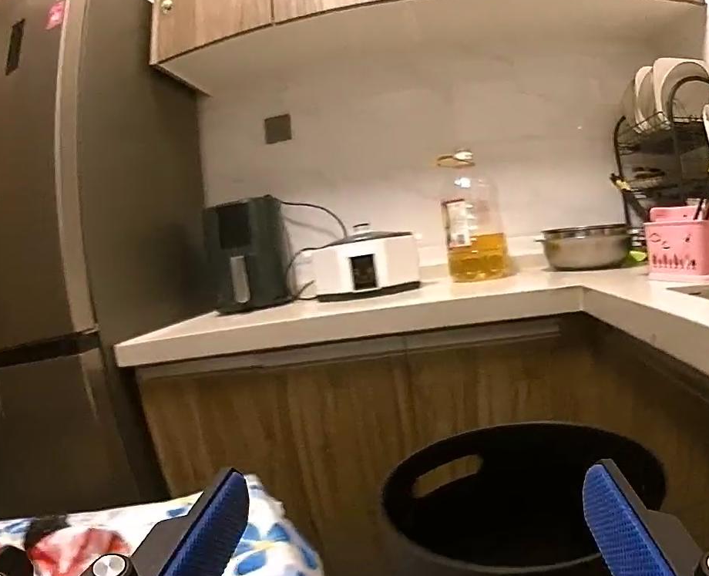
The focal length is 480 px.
how far apart pixel x=529, y=34 and the round black plastic bin at x=515, y=550
No need to be exact. -> It comes to 1.38 meters.
Which of pixel x=313, y=358 and the round black plastic bin at x=515, y=550 is at the front, depth-wise? -> The round black plastic bin at x=515, y=550, I think.
Which object lies further away from the lens, pixel x=253, y=485 or pixel x=251, y=456? -> Pixel x=251, y=456 is the more distant one.
From this vantage point, how far off is pixel x=423, y=306? No need to be exact. -> Depth: 0.83 meters.
At what distance from the camera does pixel x=529, y=34 appear? No need to be exact. -> 1.22 meters.
So how far away from us is pixel x=152, y=183 in this picture? No need to be exact. -> It's 1.18 meters away.
